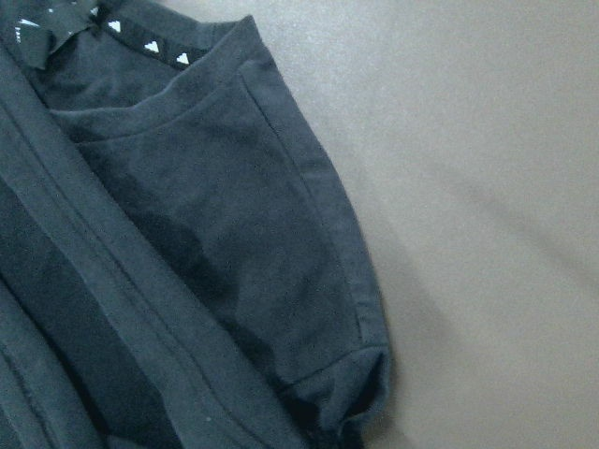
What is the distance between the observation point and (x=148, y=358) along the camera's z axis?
17.2 cm

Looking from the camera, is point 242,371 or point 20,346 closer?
point 242,371

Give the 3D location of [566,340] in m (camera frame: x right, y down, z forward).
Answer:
(0.093, 0.041, 0.151)

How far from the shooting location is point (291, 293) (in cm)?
17.2

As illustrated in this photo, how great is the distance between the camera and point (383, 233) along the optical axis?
17.1 centimetres

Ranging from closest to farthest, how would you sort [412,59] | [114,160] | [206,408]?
[206,408] → [412,59] → [114,160]

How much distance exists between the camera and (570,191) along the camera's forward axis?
0.158m

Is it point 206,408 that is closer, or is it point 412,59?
point 206,408

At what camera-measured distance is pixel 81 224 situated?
190 millimetres

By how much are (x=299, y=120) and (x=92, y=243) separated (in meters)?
0.104

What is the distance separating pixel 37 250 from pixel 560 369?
0.727 ft

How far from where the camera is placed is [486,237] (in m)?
0.162

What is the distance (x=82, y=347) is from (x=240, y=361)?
7.6 cm

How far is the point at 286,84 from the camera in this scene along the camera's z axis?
190 mm

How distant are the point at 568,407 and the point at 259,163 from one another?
147mm

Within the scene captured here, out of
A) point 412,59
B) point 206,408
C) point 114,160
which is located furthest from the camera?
point 114,160

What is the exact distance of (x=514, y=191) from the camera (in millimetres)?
162

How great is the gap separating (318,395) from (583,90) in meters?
0.152

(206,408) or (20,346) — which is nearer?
(206,408)

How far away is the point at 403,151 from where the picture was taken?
0.174 meters

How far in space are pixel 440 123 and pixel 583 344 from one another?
9.5cm

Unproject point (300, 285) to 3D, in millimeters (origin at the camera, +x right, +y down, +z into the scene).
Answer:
(0, 25, 172)

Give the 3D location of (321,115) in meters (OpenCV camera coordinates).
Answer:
(0.009, -0.046, 0.184)
